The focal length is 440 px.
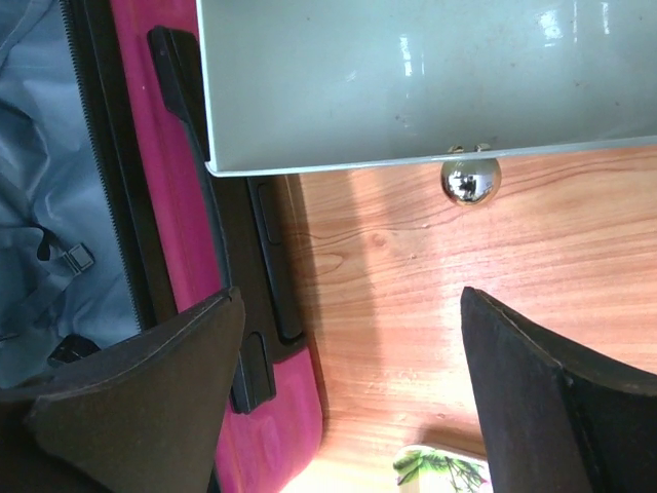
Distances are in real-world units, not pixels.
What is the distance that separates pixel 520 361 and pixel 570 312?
0.136m

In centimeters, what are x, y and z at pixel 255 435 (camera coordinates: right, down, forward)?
(-4.2, 10.9, 25.7)

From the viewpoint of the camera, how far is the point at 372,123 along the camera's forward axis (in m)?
0.216

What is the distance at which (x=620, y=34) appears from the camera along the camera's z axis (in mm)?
173

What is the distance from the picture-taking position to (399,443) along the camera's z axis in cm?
28.2

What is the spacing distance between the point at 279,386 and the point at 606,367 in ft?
0.730

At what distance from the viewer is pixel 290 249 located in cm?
31.3

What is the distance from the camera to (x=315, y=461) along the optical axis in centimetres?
33.4

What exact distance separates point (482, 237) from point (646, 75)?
0.322 feet

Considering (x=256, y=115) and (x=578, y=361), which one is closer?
(x=578, y=361)

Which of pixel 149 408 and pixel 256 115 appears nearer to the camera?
pixel 149 408

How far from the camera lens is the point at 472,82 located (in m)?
0.204

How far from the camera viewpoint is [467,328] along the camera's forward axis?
13.4 centimetres

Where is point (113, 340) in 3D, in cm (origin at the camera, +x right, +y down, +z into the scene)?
(-21.9, 9.6, 46.2)

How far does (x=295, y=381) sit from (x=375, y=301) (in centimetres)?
7.5

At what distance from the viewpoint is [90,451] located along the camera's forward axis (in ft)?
0.215

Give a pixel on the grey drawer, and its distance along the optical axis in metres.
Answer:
(496, 83), 0.200 metres

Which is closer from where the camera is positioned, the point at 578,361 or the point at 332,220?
the point at 578,361
